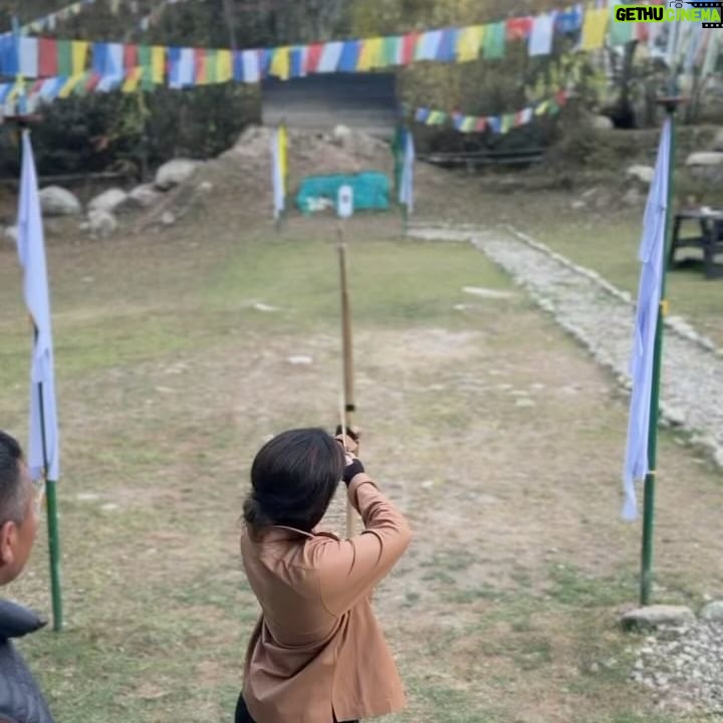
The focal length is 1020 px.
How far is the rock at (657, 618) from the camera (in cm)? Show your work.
Endpoints: (620, 620), (694, 613)
Real size: about 26.2 cm
Size in the image = sqrt((694 - 620)^2 + (620 - 613)^2) = 74 px
Distance = focal length * real size / size in the image = 1020 * 26.2 / 74 = 361.1 cm
